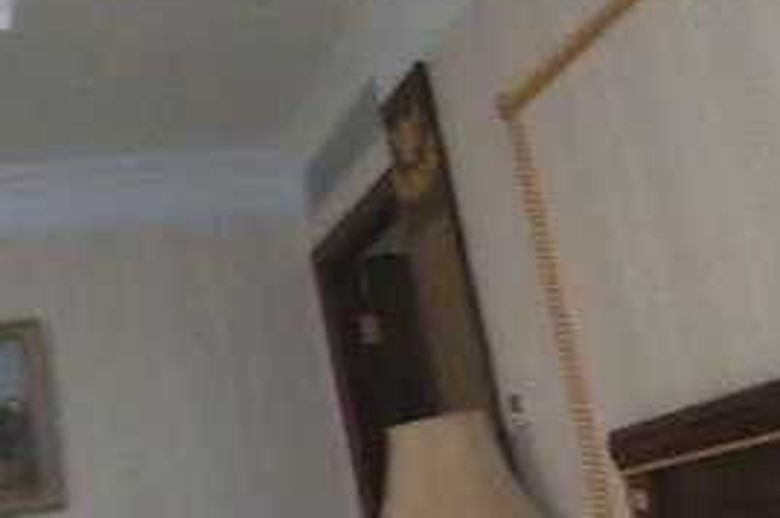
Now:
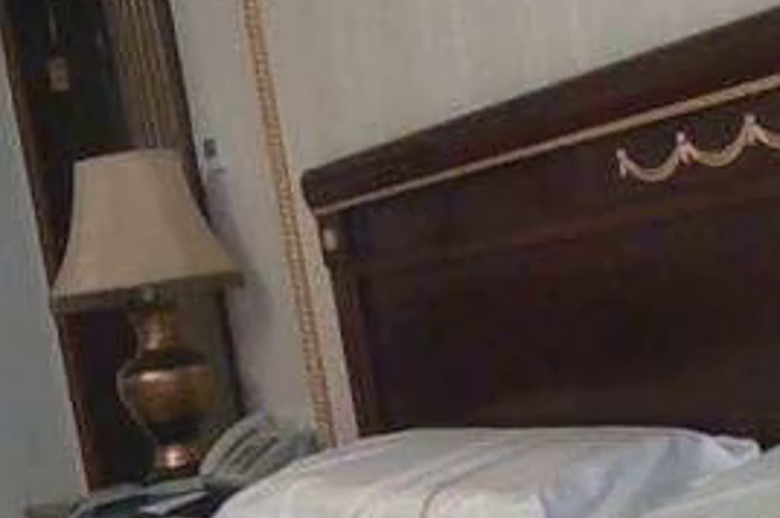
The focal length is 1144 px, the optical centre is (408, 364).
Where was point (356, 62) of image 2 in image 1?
[657, 326]
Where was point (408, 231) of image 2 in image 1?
[721, 494]
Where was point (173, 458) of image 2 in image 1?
out of view
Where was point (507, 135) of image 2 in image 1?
out of view
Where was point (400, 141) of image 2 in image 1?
[707, 406]
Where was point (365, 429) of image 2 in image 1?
out of view
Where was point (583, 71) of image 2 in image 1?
out of view
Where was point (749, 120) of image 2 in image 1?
out of view
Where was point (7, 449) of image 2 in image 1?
out of view
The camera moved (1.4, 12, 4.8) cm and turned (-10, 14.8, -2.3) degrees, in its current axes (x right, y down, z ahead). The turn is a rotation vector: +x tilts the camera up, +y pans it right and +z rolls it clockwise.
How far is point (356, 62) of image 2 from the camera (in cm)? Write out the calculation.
Match in image 1: (657, 326)
Lens distortion: small
With the camera's turn undone = (657, 326) rotated by (10, -14.8, 2.3) degrees = (364, 129)
Parallax in y = 129 - 62 = 67 px
Pixels from centre = 129 - 364 = -235 px
Depth = (focal length * move down - pixels from centre * move ahead) / parallax = (1144 * 12 - (-235) * 4.8) / 67 = (13728 - (-1128)) / 67 = 14856 / 67 = 221.7 cm
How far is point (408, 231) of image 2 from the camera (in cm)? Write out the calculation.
Match in image 1: (721, 494)
Lens distortion: small
With the camera's turn undone = (721, 494) rotated by (10, -14.8, 2.3) degrees = (415, 298)
Parallax in y = 298 - 231 = 67 px
Pixels from centre = 298 - 364 = -66 px
Depth = (focal length * move down - pixels from centre * move ahead) / parallax = (1144 * 12 - (-66) * 4.8) / 67 = (13728 - (-316.8)) / 67 = 14044.8 / 67 = 209.6 cm
